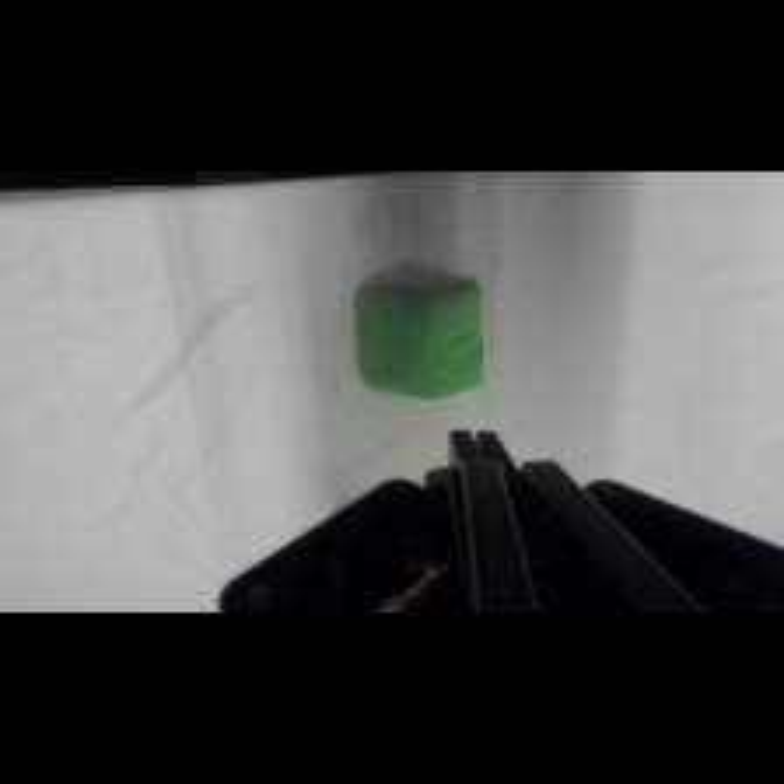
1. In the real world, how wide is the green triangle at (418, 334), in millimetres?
99 millimetres
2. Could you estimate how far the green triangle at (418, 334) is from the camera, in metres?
0.306 metres
